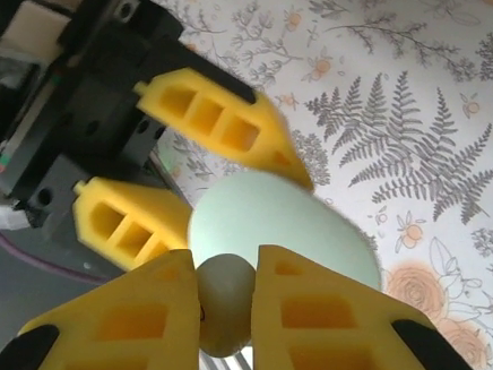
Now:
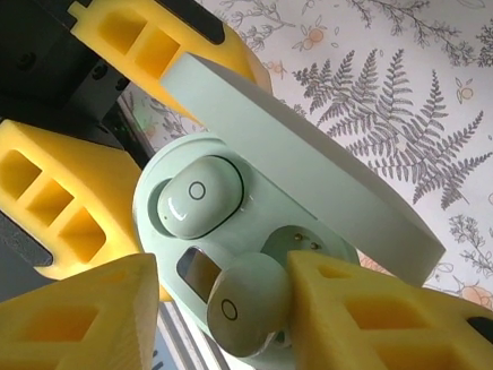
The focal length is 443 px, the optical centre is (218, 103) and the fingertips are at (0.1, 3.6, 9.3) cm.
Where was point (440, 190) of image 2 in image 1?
[459, 205]
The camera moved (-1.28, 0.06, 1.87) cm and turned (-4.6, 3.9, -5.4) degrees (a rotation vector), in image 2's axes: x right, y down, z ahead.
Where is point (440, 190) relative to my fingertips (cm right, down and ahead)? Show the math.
Same point in image 1: (459, 205)
Lens distortion: small
Without the rotation = (459, 205) rotated by (4.6, -3.9, 5.4) degrees = (409, 185)
Disparity in x = 409 − 440 = -31 px
Pixels from centre = 409 − 218 = 191 px
Depth = (focal length × move right − pixels from centre × move ahead) ÷ disparity = (443 × (-1.28) − 191 × 1.87) ÷ (-31) = (-567.04 − 357.17) ÷ (-31) = -924.21 ÷ (-31) = 29.8 cm
Right of the camera ≈ 15.1 cm
Down from the camera ≈ 5.9 cm
Offset = (right, down, depth) − fingertips = (15.1, 5.9, 29.8) − (0.1, 3.6, 9.3) = (15.0, 2.3, 20.5) cm
If I closed now, would that point be between the fingertips? no
